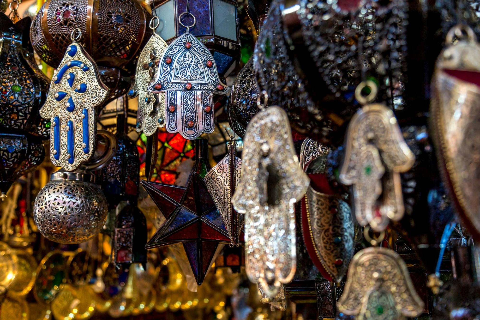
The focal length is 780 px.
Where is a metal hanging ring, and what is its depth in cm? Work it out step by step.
Location: (459, 33)
Edge pixels: (445, 37), (474, 32)
Apparent size = sqrt((474 - 445)^2 + (37 - 32)^2) = 29 px
Actual size: about 2.7 cm
Distance = focal length * actual size / apparent size = 780 * 2.7 / 29 = 72.6 cm
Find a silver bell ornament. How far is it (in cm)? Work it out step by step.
Location: (75, 199)
Edge pixels: (51, 239), (111, 134)
Apparent size = sqrt((111 - 51)^2 + (239 - 134)^2) = 121 px
Actual size: about 15.3 cm
Distance = focal length * actual size / apparent size = 780 * 15.3 / 121 = 98.6 cm
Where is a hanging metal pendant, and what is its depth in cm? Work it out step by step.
Location: (269, 199)
Edge pixels: (269, 107), (269, 296)
Apparent size = 296 - 107 = 189 px
Actual size: about 18.3 cm
Distance = focal length * actual size / apparent size = 780 * 18.3 / 189 = 75.5 cm
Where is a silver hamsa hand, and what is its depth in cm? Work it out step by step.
Location: (73, 107)
Edge pixels: (68, 170), (79, 30)
Apparent size = sqrt((79 - 68)^2 + (170 - 30)^2) = 140 px
Actual size: about 17.0 cm
Distance = focal length * actual size / apparent size = 780 * 17.0 / 140 = 94.7 cm
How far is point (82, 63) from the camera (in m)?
0.954
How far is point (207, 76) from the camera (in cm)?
94.1
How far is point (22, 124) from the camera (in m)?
1.023
